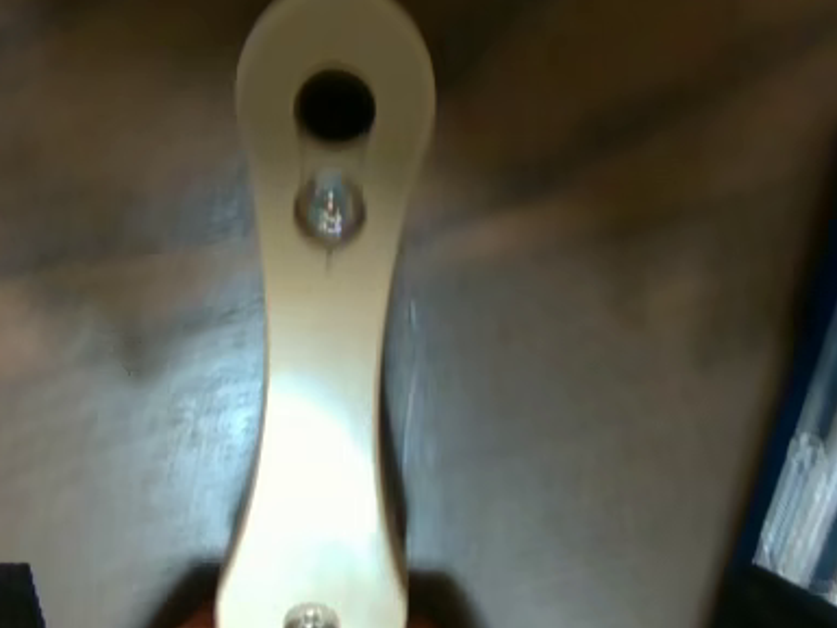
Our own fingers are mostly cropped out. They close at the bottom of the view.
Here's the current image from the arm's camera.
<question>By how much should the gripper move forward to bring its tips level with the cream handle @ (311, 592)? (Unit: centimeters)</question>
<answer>2.4</answer>
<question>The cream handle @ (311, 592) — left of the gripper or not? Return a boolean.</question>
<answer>true</answer>
